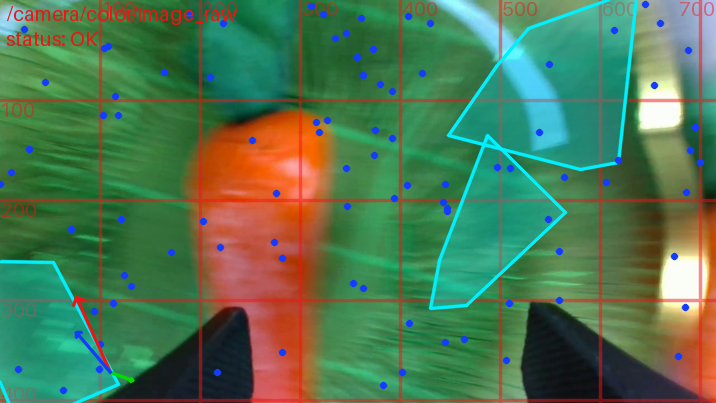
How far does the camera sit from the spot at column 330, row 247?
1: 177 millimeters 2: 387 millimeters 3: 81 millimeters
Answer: 1
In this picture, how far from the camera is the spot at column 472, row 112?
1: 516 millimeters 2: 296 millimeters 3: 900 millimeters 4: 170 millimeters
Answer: 4
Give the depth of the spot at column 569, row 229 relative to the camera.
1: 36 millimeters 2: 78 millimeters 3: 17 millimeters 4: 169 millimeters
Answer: 4
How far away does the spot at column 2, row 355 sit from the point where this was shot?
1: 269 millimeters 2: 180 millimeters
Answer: 2
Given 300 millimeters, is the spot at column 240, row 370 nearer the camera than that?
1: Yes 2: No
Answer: 1
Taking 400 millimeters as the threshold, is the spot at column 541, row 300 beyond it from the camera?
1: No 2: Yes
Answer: 1
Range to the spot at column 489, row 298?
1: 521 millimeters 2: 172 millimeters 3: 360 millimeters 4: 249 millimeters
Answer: 2
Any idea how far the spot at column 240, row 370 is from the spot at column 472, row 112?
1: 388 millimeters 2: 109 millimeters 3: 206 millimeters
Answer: 2
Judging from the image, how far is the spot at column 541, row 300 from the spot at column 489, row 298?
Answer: 17 millimeters
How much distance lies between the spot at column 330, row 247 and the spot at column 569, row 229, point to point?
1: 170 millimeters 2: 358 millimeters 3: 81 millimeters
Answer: 3
